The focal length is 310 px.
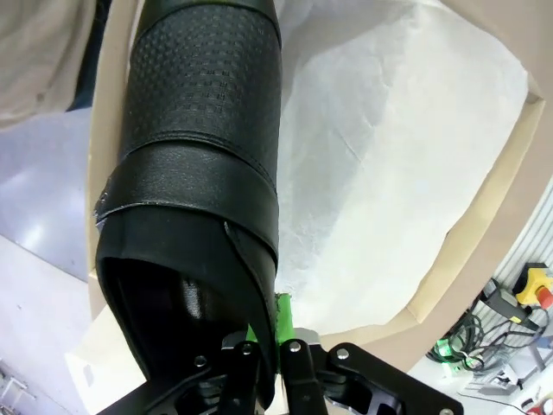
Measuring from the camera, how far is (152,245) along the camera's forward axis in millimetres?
83

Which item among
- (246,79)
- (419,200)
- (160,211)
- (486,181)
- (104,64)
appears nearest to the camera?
(160,211)

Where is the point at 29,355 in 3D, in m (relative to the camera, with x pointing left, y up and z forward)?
(2.740, -1.549, 2.490)

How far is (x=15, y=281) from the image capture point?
1899mm

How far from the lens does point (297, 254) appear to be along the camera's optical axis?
25.6 centimetres

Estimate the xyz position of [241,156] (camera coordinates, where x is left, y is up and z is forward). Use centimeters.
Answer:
(1.1, 2.0, 10.1)

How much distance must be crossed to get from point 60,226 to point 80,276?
1.257 feet

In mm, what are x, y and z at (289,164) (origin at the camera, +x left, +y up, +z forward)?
(-11, 41, 242)

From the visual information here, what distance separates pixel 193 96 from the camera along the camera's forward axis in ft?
0.321

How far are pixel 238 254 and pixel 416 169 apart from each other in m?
0.206

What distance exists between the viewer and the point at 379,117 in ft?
0.647

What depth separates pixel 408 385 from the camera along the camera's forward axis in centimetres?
8.3

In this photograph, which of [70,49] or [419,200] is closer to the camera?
[419,200]

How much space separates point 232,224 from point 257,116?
0.137ft

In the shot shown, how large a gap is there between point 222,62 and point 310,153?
0.466ft

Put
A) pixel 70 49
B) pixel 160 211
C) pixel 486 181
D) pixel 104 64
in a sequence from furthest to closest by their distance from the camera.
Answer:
pixel 70 49 → pixel 486 181 → pixel 104 64 → pixel 160 211

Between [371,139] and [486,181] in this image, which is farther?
[486,181]

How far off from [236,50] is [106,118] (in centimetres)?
18.7

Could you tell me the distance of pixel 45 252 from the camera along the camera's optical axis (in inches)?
69.07

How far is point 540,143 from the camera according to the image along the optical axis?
0.298 metres

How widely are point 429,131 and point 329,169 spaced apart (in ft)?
0.290

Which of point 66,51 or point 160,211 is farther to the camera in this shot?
point 66,51

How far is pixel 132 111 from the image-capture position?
104 mm
